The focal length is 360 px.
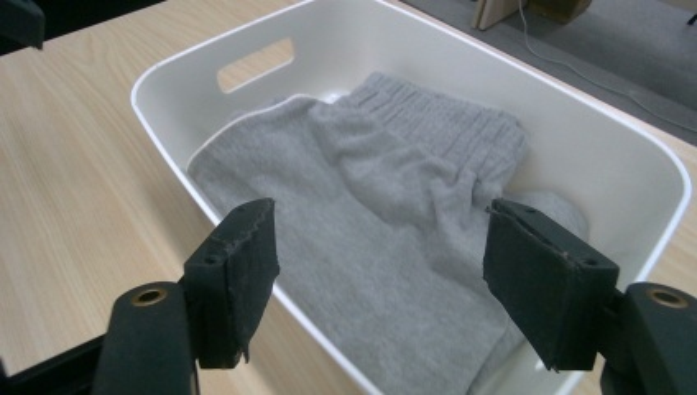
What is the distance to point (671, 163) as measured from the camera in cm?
18.8

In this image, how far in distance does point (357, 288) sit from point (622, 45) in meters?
1.986

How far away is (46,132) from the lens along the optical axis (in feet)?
1.087

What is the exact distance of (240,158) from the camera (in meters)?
0.245

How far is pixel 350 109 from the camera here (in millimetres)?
271

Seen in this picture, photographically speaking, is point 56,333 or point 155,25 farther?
point 155,25

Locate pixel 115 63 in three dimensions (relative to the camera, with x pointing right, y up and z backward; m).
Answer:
(-0.257, 0.148, -0.393)

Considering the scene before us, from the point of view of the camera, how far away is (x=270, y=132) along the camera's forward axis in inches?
9.94

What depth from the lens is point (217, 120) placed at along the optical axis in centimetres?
28.4

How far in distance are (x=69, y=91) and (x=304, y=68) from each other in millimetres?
253

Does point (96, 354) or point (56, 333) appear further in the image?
point (56, 333)

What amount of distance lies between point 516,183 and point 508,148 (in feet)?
0.143

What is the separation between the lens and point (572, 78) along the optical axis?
4.794ft

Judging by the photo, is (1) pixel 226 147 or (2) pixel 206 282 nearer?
(2) pixel 206 282

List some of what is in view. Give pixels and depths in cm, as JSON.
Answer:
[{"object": "garment", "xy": [370, 239], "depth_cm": 24.8}]

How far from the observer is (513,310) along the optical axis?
0.084 meters

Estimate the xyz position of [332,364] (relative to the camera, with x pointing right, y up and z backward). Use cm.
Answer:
(-0.9, -10.1, -21.5)

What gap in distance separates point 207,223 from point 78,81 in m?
0.250
